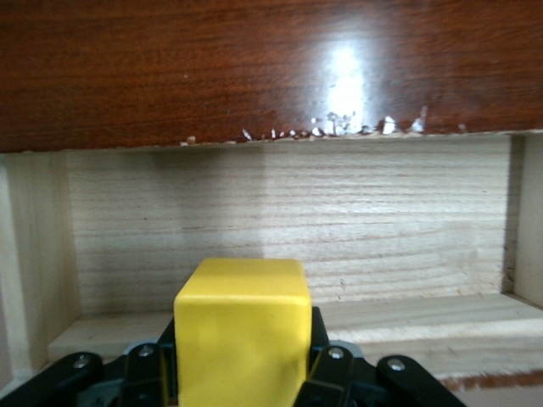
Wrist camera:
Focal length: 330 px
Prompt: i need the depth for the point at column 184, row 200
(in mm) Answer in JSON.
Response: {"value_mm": 205}

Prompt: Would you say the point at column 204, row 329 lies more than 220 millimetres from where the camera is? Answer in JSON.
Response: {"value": false}

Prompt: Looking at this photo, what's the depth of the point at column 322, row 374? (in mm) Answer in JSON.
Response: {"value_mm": 103}

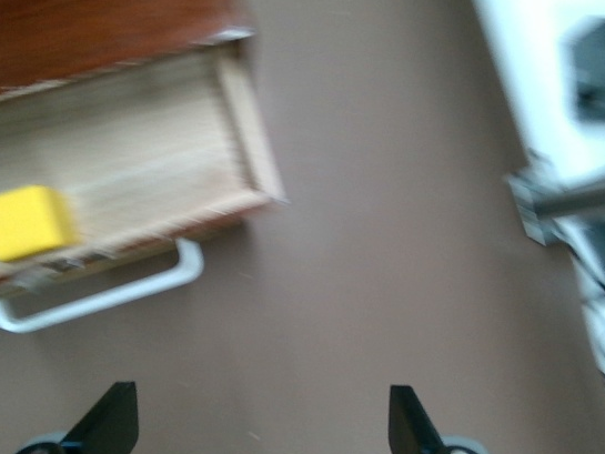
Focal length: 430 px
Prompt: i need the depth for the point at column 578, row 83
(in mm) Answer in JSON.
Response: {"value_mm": 535}

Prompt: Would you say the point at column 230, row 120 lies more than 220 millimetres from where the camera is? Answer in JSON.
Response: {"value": true}

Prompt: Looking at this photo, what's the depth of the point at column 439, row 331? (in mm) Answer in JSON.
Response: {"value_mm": 543}

